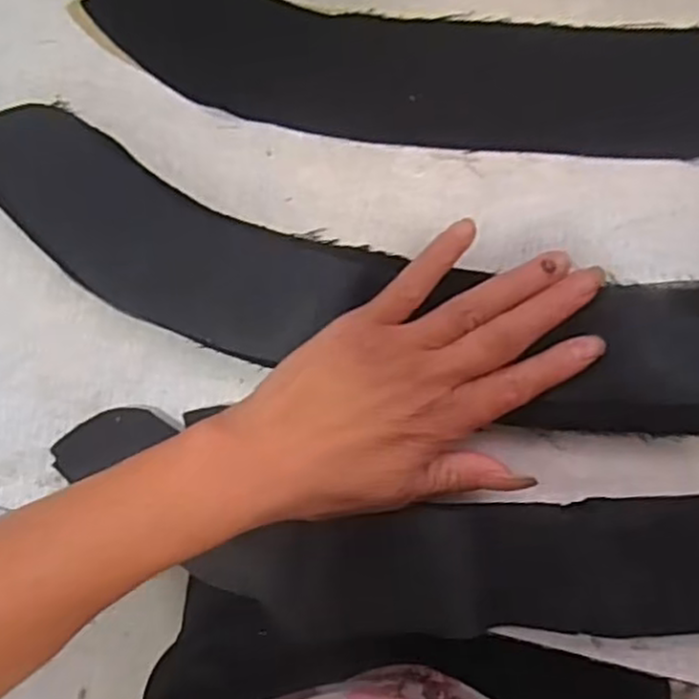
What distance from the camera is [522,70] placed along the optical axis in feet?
1.218

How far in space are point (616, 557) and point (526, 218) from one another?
157mm

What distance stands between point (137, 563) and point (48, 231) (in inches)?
6.68

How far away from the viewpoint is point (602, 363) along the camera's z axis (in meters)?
0.331

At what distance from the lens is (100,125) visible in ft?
1.199

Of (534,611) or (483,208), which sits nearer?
(534,611)

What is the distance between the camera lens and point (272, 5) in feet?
1.226

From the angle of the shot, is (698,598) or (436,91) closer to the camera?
(698,598)

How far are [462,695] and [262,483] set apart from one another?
0.237 m

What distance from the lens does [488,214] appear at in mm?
363

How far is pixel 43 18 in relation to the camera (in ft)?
1.228

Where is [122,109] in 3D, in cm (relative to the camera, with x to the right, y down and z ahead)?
(-11.3, -11.7, 36.9)

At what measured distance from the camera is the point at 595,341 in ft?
1.075

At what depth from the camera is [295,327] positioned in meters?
0.329

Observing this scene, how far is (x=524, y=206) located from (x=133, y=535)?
231 mm

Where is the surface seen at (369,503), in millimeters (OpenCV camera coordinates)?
(7, 65, 304)

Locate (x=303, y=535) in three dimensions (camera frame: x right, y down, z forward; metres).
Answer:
(-0.020, 0.080, 0.309)

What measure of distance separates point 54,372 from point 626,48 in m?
0.311

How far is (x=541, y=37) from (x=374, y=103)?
0.081 m

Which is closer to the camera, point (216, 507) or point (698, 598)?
point (216, 507)

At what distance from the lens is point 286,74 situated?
37.0 cm

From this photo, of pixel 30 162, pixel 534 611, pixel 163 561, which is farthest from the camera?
pixel 30 162

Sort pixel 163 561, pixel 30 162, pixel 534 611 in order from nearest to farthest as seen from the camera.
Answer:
1. pixel 163 561
2. pixel 534 611
3. pixel 30 162
